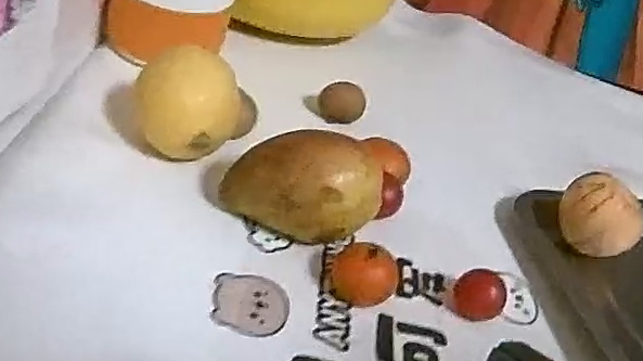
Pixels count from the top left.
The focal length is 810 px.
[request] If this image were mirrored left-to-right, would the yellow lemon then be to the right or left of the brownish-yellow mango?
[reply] right
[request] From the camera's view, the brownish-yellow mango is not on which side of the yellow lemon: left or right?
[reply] left
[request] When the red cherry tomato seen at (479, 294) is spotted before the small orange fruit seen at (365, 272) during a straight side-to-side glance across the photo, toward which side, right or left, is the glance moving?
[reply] left
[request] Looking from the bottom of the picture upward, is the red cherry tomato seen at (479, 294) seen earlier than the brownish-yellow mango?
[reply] yes
